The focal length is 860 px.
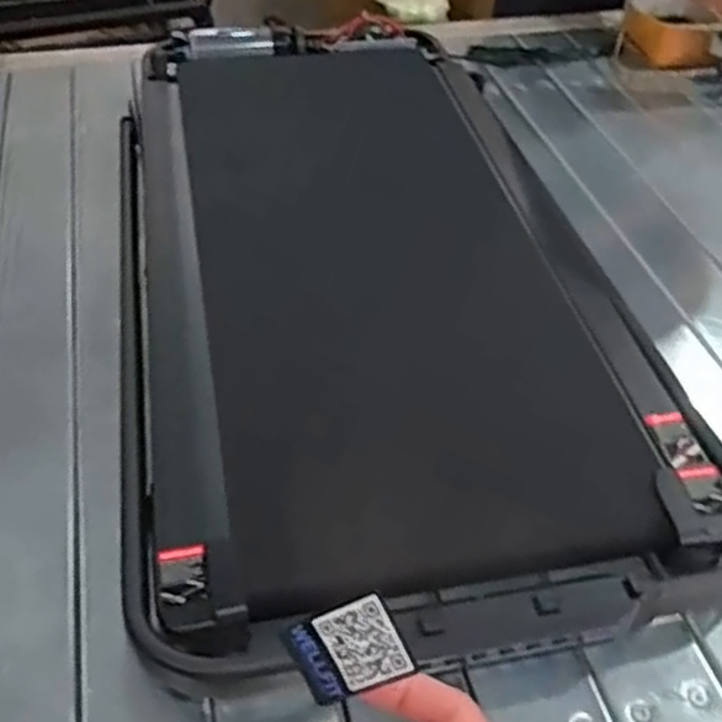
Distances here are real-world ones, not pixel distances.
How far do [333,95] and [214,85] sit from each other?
18.5 cm

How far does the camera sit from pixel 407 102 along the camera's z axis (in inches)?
50.99

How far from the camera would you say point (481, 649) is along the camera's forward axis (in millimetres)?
648

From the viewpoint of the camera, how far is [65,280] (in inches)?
42.53

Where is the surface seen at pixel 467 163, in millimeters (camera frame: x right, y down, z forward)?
(146, -267, 1165)

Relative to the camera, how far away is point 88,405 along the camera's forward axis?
3.016 ft

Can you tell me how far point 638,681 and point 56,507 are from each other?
0.542 metres

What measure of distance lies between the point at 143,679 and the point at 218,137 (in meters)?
0.746

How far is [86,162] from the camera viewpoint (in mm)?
1285

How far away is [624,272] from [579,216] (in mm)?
104

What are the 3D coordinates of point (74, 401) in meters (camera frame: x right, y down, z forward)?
(-0.305, 0.044, 0.922)

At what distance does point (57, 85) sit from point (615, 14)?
3.553ft

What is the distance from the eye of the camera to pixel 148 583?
0.678 m

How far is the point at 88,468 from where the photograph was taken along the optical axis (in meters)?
0.844

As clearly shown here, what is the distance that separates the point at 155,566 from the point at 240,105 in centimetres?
79.7

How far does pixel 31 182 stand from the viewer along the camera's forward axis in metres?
1.257

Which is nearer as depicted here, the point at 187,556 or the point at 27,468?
the point at 187,556

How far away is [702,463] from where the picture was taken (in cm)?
76.8

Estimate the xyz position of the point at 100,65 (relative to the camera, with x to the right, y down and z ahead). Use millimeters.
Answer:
(-469, -531, 1570)
